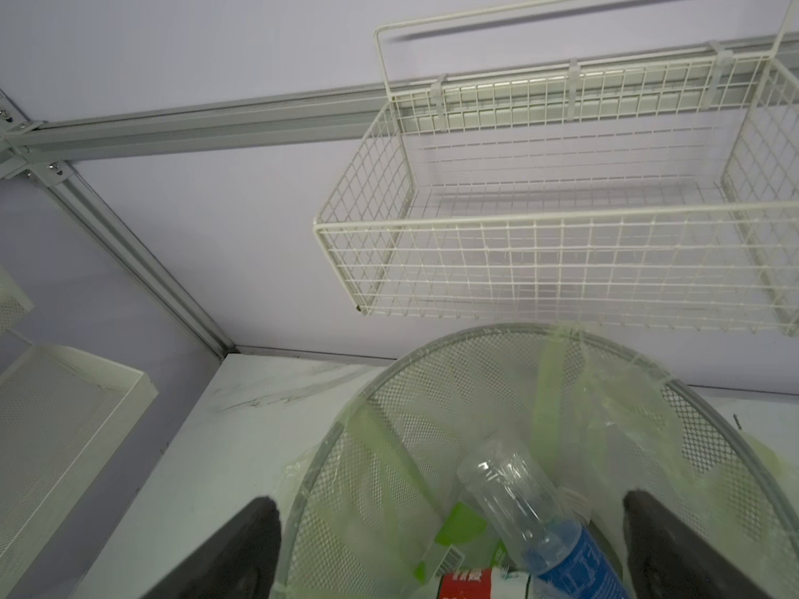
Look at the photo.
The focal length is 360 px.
The forward offset of the bottle at (550, 544) from the gripper's fingertips along the approach axis is 13 cm.
Centering the tool tip on the bottle at (550, 544) calls for a sideways translation of 9 cm right.
